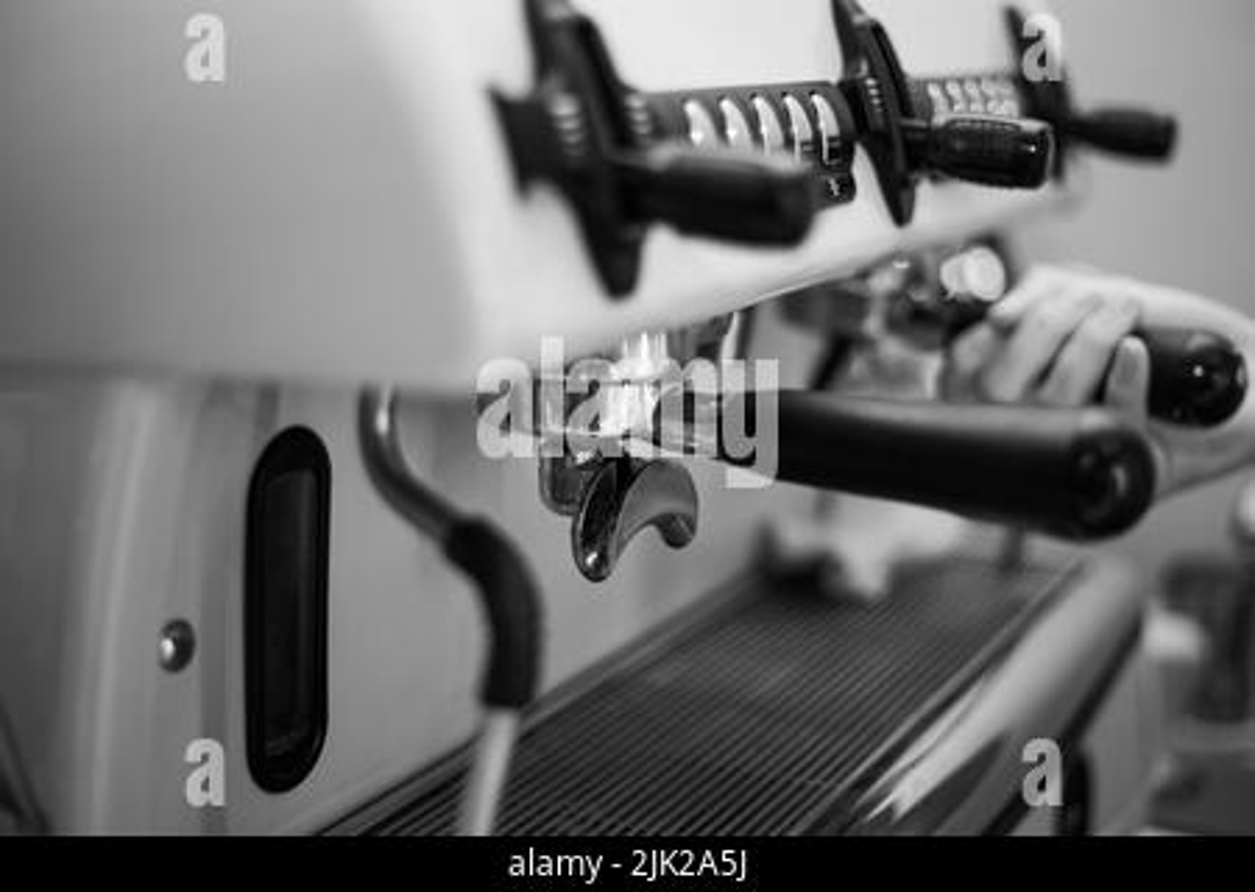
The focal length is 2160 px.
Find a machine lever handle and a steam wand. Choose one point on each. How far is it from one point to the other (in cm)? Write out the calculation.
Machine lever handle: pixel (949, 458), depth ≈ 60.3 cm
Steam wand: pixel (492, 589), depth ≈ 63.1 cm
Offset across the image ≈ 13.5 cm
Depth offset = 63.1 - 60.3 = 2.8 cm
Distance = sqrt(offset across the image^2 + depth offset^2) = sqrt(13.5^2 + 2.8^2) = 13.8 cm
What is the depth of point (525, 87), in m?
0.591
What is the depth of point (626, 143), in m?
0.596
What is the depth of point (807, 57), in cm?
72.2
